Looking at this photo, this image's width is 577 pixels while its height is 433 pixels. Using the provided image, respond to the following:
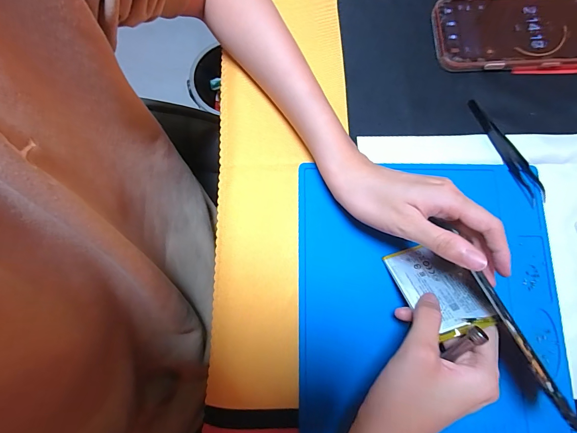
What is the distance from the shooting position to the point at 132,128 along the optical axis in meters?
0.291

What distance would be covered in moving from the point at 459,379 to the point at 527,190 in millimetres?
198

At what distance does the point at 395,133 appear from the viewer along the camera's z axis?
310 millimetres

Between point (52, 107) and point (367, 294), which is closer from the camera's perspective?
point (52, 107)

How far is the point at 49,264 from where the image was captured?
0.690 feet

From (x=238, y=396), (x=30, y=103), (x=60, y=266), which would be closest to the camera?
(x=30, y=103)

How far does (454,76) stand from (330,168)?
0.618ft

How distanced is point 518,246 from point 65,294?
0.378 m

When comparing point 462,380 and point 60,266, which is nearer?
point 462,380

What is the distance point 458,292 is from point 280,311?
0.478 feet

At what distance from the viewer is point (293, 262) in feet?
0.920

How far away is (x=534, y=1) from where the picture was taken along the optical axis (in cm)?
33.2

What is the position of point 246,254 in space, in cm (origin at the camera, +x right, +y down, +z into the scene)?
(-3.9, 3.5, 28.2)

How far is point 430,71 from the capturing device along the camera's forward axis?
332 mm

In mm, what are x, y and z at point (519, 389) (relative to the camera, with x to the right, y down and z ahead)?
(191, 144, 254)

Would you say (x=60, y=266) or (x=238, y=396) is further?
(x=238, y=396)

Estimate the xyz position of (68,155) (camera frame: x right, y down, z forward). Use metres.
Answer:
(-0.153, -0.042, 0.218)

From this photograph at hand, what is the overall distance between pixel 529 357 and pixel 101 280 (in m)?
0.325

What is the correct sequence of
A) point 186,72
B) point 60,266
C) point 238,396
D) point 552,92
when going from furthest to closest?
1. point 186,72
2. point 552,92
3. point 238,396
4. point 60,266

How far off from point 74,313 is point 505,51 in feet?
1.496

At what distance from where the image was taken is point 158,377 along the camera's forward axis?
366 mm

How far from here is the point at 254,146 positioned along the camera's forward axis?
0.308 metres

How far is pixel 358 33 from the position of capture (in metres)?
0.341
